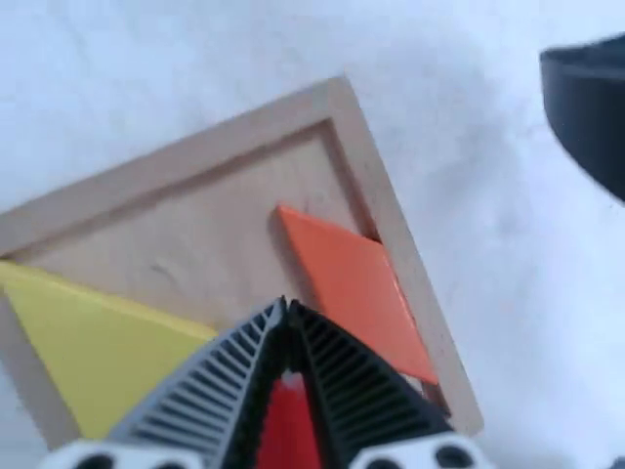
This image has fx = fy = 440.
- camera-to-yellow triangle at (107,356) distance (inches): 5
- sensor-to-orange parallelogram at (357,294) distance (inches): 5
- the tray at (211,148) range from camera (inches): 5
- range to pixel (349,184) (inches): 5
